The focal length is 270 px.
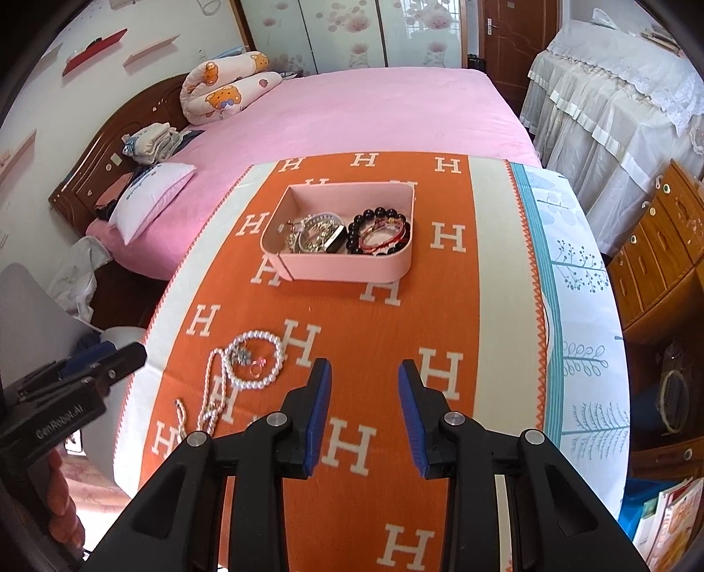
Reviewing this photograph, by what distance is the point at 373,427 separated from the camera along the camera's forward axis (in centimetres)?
22.8

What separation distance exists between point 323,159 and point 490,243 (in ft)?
1.141

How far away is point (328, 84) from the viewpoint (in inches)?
49.29

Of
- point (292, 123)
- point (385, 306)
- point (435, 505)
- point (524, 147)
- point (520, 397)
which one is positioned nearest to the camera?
point (435, 505)

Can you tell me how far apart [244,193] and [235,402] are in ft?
1.263

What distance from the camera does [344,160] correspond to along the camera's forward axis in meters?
0.454

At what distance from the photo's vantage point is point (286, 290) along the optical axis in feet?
1.047

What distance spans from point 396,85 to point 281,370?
148.0cm

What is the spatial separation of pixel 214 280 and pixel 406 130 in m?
0.746

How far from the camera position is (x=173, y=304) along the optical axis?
34.1 cm

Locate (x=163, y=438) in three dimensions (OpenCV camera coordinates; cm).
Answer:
(-25.0, 17.3, 23.7)

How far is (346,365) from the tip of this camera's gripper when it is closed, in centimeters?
13.7

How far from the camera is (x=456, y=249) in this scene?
315mm

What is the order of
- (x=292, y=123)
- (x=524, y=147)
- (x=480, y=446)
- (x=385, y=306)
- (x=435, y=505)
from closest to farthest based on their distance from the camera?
(x=480, y=446), (x=435, y=505), (x=385, y=306), (x=524, y=147), (x=292, y=123)

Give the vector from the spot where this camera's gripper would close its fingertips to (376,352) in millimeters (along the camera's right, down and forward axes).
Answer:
(12, 14, 136)

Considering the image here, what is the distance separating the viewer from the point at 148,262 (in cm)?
80.2

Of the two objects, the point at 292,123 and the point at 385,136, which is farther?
the point at 292,123

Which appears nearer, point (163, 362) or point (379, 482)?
point (379, 482)

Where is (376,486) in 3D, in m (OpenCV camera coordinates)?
(0.012, 0.164, 0.199)

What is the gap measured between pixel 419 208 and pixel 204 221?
2.055 ft

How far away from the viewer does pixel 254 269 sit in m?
0.346

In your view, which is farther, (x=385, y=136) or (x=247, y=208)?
(x=385, y=136)

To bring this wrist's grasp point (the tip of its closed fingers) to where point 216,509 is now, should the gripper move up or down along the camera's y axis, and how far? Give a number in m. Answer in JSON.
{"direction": "down", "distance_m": 0.023}

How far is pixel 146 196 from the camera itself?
687 millimetres

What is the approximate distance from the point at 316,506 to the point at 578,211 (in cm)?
54.1

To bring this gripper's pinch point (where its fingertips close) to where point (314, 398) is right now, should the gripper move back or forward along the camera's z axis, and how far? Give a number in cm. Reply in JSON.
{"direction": "back", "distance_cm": 3.8}

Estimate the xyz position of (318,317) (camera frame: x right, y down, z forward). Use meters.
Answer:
(-0.049, 0.018, 0.294)
